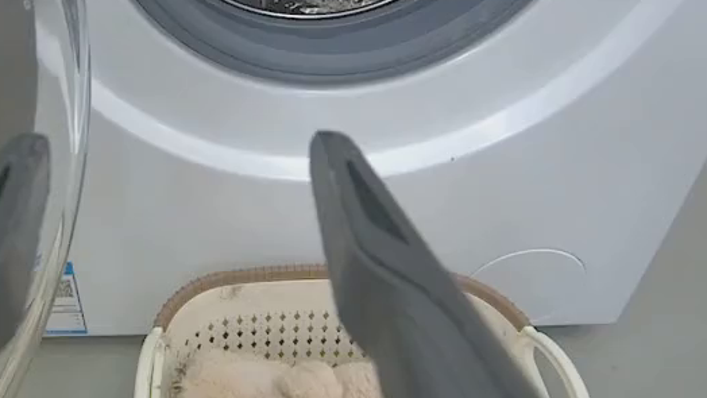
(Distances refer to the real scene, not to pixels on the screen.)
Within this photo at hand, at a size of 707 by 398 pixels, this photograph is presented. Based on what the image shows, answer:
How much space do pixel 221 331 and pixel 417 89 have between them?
0.261 metres

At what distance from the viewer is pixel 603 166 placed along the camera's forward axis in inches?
23.10

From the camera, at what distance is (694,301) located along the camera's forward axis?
82.4 centimetres

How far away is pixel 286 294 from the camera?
1.937 feet

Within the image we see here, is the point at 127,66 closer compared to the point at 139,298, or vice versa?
the point at 127,66

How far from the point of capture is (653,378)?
742mm

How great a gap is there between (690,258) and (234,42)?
637 mm

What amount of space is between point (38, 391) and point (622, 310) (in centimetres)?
58.0

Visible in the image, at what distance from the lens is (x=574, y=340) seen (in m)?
0.763

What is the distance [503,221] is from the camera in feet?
2.011

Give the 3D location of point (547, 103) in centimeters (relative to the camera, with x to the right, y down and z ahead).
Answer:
(14.2, -7.4, 54.0)

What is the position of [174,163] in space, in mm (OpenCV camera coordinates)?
(-140, -26, 510)

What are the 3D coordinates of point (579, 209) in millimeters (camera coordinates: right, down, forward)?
(184, 7, 619)

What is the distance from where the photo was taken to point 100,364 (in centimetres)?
66.2

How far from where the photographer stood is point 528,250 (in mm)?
643

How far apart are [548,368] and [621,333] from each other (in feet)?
0.921

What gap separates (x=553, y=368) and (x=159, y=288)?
0.325 meters

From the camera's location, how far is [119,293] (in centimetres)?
60.4

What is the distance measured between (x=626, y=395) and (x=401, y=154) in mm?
350
